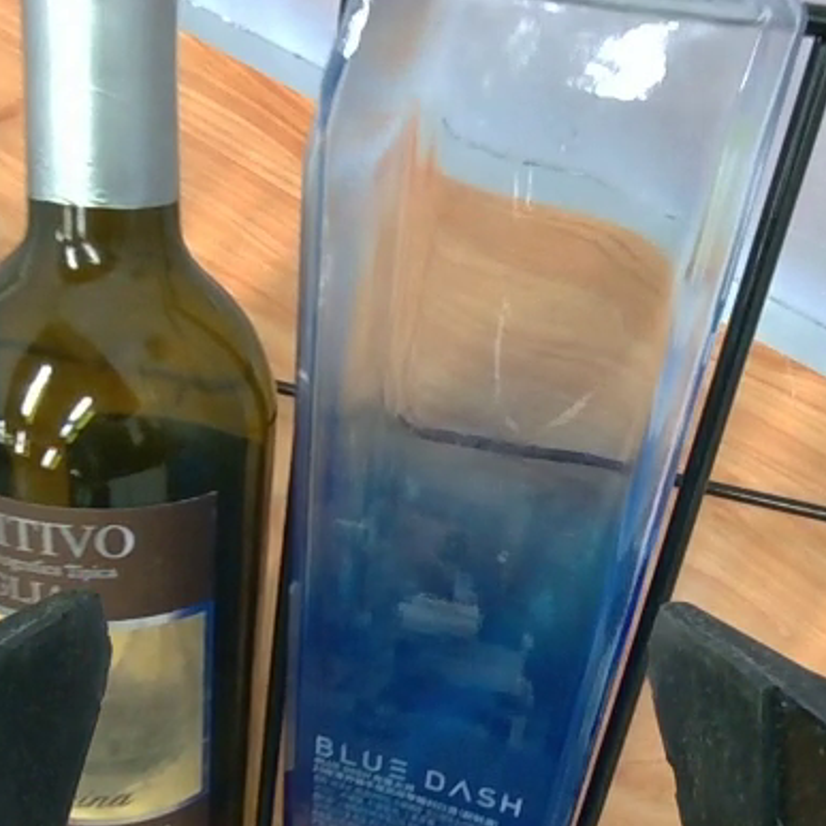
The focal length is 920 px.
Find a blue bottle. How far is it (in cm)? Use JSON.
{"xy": [519, 532], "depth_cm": 14.8}
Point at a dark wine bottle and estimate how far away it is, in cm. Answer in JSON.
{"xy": [92, 511], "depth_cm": 18.0}
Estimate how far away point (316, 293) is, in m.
0.134
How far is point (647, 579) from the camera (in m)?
0.161
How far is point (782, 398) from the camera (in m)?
0.347
